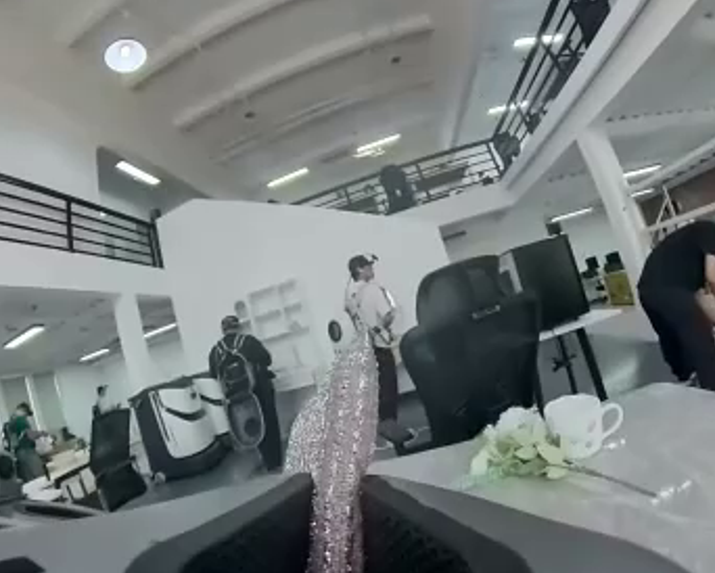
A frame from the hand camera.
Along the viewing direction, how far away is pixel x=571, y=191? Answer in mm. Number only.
4478
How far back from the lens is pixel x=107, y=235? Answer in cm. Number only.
332.0
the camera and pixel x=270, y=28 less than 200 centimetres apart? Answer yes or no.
No.
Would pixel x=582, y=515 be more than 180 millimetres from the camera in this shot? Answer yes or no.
Yes.
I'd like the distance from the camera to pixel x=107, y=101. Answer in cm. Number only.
364.7
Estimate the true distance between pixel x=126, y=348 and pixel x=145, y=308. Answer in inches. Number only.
32.9
